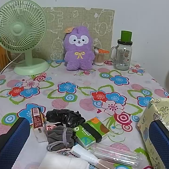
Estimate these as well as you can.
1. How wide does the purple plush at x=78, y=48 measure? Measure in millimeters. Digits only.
128
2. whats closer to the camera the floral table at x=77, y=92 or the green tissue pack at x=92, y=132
green tissue pack
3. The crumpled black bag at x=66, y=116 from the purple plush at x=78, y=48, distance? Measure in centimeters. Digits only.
37.4
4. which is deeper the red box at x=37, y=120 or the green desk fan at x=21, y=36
green desk fan
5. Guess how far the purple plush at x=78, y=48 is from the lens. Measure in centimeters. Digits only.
63.4
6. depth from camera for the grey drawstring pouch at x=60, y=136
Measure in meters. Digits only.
0.268
